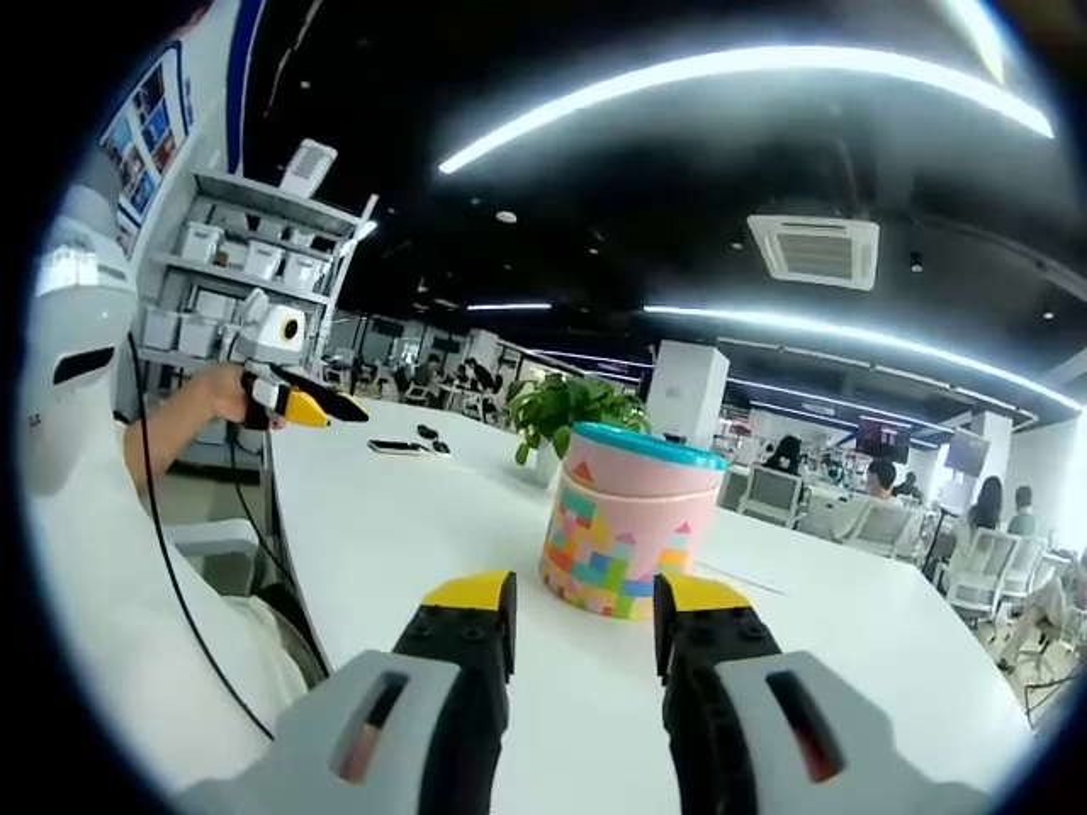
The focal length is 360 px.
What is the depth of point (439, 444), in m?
0.987
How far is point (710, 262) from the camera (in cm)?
305.8
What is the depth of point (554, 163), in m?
2.281
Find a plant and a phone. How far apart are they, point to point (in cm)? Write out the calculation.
Plant: at (546, 411), depth ~ 82.1 cm
Phone: at (398, 449), depth ~ 82.3 cm
Gap in the image plane ~ 38.9 cm
Depth gap = 82.3 - 82.1 = 0.2 cm
Straight-line distance = sqrt(gap in the image plane**2 + depth gap**2) = sqrt(38.9**2 + 0.2**2) = 38.9 cm
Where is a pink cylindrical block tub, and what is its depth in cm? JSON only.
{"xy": [636, 500], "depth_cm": 35.0}
